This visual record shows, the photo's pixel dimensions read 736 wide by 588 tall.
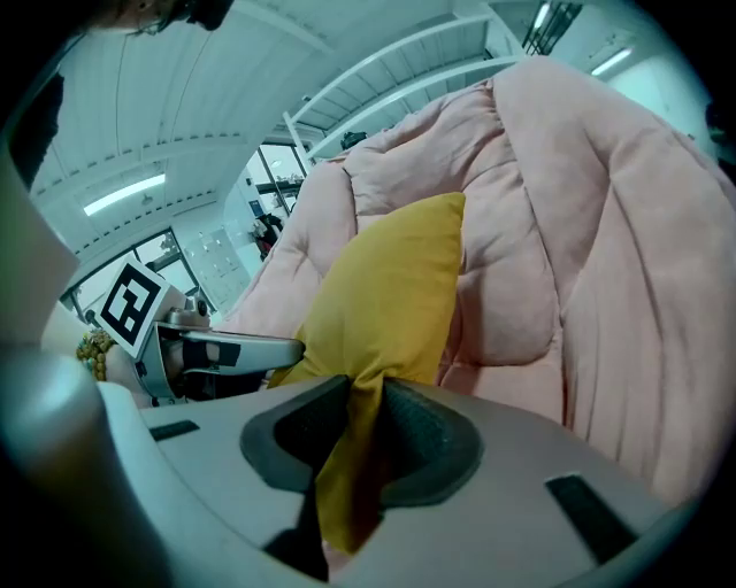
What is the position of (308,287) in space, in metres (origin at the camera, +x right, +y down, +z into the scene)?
(-0.111, -0.006, 0.331)

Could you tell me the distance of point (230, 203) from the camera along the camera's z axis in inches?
129.24

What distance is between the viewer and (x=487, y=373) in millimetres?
195

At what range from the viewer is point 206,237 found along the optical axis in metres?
2.74

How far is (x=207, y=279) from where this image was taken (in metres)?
2.75

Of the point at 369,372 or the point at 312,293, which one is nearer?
the point at 369,372

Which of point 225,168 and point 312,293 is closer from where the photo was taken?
point 312,293

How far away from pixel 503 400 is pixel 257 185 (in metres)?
5.79

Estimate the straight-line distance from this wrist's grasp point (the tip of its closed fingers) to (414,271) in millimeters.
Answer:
78

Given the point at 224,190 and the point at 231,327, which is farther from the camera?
the point at 224,190

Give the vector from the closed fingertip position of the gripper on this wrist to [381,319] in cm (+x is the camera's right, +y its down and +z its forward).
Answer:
(1.7, -3.5, 0.2)

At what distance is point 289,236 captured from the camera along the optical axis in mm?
363

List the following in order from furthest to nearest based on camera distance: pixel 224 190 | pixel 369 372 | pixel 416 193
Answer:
1. pixel 224 190
2. pixel 416 193
3. pixel 369 372

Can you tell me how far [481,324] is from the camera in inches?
8.29

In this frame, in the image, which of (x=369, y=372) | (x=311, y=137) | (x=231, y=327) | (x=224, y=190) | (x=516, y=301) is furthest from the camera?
(x=311, y=137)

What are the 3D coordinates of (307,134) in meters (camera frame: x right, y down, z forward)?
(-1.761, -4.726, 4.089)

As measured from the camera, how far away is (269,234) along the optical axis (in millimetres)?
3901

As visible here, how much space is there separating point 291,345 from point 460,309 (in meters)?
0.23

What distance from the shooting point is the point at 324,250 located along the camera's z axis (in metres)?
0.37

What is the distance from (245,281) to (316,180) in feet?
12.56

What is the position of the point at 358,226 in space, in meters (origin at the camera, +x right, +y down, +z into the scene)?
(-0.018, -0.152, 0.400)

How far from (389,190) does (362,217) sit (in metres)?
0.09

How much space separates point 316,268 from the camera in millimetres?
366

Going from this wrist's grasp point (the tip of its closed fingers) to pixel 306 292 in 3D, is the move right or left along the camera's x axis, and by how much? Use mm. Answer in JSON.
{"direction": "left", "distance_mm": 106}

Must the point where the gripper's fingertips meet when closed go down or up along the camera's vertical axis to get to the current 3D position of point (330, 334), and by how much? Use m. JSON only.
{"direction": "up", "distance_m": 0.023}

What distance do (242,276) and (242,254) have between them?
1.639ft

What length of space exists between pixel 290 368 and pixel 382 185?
361 mm
